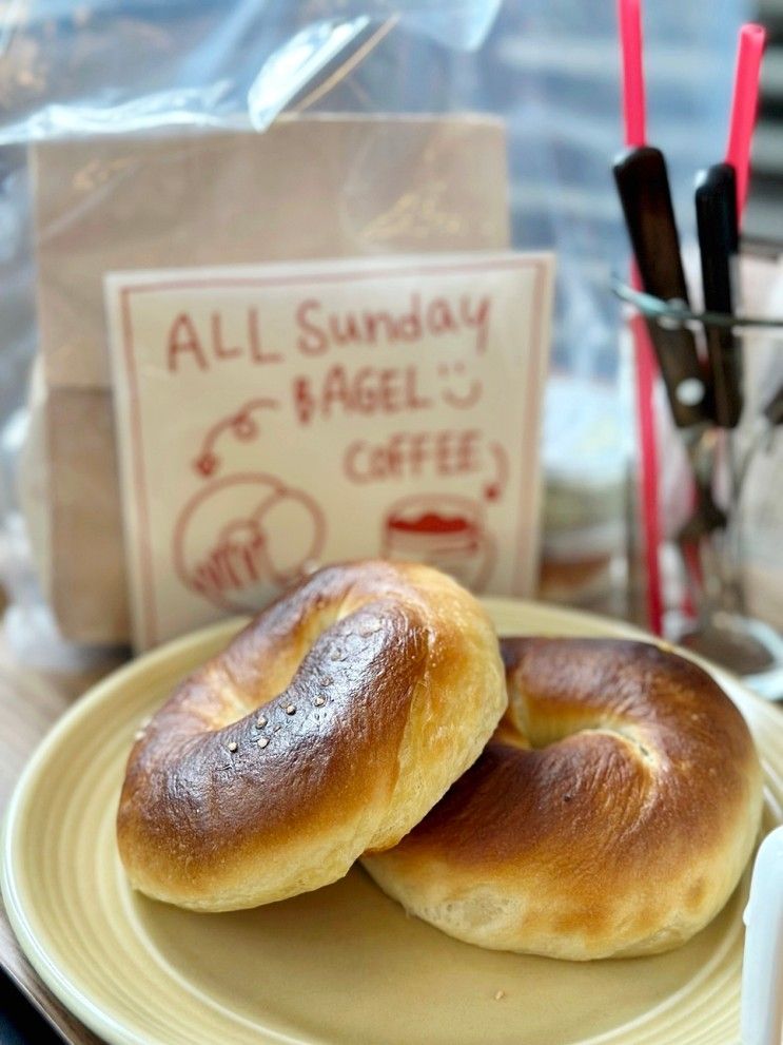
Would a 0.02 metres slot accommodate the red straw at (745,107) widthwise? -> yes
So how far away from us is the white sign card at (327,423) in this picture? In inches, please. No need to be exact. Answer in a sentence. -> Relative to the camera, the white sign card at (327,423) sits at a depth of 25 inches.
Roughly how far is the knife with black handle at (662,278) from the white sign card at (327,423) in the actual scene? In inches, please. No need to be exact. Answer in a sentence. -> Between the knife with black handle at (662,278) and the white sign card at (327,423), the distance is 5 inches.
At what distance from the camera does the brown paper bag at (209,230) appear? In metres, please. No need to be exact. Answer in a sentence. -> Relative to the camera, the brown paper bag at (209,230) sits at a depth of 0.61 metres.
